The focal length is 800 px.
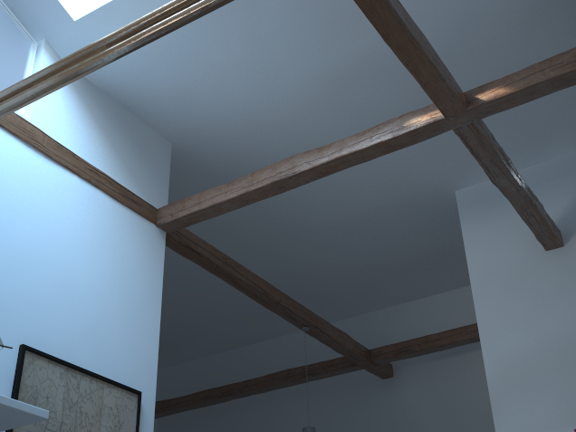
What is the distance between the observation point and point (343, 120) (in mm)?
5657

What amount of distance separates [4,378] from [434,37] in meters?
3.15

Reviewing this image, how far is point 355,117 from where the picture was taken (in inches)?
222

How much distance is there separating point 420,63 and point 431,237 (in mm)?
3286

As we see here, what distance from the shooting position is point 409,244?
725cm

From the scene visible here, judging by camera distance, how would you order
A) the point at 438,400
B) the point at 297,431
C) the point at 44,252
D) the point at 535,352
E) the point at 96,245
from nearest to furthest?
the point at 44,252
the point at 96,245
the point at 535,352
the point at 438,400
the point at 297,431

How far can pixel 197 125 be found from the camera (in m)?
5.66

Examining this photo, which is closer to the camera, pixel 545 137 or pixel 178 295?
pixel 545 137

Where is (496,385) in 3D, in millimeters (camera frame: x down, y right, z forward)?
(1173, 1448, 5634)

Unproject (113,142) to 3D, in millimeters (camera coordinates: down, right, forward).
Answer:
(-482, -1145, 5246)

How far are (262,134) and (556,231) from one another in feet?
7.22

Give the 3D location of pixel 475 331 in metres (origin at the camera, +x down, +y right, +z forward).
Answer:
(1.04, 1.68, 7.26)

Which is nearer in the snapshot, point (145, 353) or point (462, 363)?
point (145, 353)

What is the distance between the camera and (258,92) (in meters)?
5.37

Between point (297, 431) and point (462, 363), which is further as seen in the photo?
point (297, 431)

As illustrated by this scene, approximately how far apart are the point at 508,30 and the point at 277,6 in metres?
1.44

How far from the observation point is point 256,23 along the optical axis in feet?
15.8

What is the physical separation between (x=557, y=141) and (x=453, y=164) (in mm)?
772

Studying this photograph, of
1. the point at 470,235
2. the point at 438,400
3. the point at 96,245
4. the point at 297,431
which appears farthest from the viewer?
the point at 297,431

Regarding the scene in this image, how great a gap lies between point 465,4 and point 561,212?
6.40 ft

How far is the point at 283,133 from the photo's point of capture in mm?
5770

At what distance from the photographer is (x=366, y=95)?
5.43m

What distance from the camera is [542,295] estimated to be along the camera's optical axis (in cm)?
573
